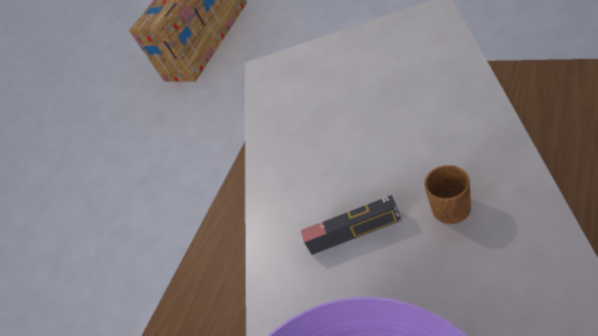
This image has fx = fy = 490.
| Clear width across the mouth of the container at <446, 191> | 3 cm |
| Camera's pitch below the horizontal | 46° |
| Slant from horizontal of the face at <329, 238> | 89° |
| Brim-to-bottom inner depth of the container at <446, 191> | 3 cm |
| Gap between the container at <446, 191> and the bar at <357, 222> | 3 cm |
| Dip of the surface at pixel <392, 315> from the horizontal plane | 81° |
